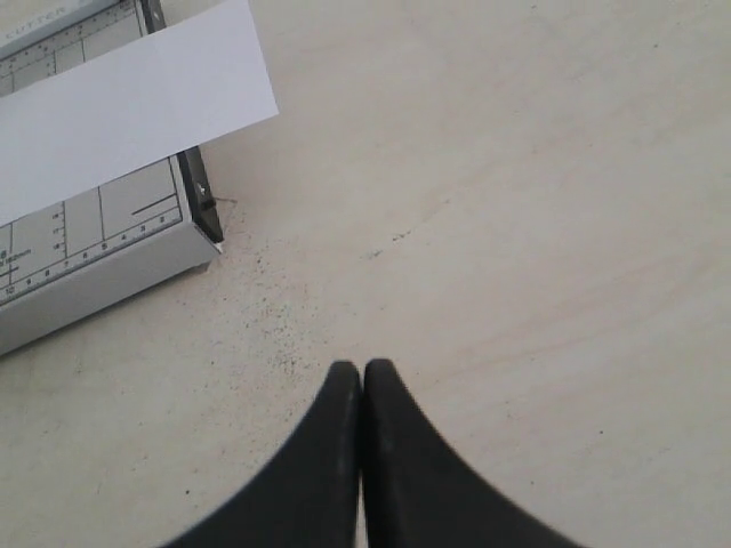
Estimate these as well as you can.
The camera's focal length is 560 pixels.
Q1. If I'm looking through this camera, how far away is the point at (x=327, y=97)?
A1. 33.3 cm from the camera.

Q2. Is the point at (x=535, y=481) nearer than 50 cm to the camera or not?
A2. yes

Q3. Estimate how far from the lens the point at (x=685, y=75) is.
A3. Its depth is about 27.4 cm.

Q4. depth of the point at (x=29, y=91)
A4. That's 35.0 cm.

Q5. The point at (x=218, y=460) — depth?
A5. It's 24.2 cm away.

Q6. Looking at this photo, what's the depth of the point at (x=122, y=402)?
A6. Estimated at 26.9 cm.

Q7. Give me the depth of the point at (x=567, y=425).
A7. Maybe 21.2 cm.

